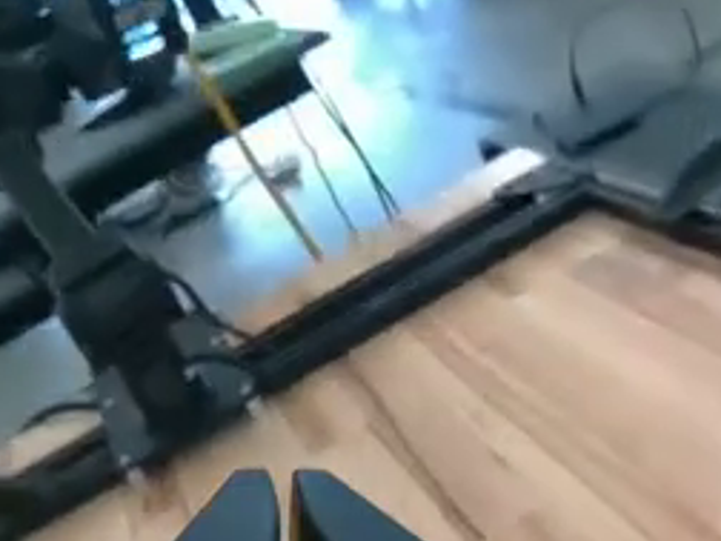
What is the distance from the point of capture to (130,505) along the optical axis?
0.661 meters

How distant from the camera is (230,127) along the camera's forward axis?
1.055 meters

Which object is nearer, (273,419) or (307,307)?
(273,419)

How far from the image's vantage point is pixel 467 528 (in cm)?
51.7

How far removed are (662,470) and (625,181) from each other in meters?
0.310

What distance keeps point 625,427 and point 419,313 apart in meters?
0.233

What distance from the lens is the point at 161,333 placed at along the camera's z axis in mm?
699

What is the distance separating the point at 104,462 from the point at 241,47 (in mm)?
585

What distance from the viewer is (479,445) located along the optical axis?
578 mm

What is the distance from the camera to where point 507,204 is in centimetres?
81.5

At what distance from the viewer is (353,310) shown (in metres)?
0.761

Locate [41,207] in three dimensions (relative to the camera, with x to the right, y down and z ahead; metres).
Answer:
(-0.232, -0.047, 0.650)

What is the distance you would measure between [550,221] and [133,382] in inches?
14.02

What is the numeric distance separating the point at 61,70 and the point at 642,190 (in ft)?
1.459

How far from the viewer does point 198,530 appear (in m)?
0.084

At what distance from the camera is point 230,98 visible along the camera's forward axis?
3.508 feet

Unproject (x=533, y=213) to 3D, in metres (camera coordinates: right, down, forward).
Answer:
(0.134, -0.044, 0.781)

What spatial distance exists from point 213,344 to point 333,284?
0.131m

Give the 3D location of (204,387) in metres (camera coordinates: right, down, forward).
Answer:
(-0.121, 0.090, 0.703)
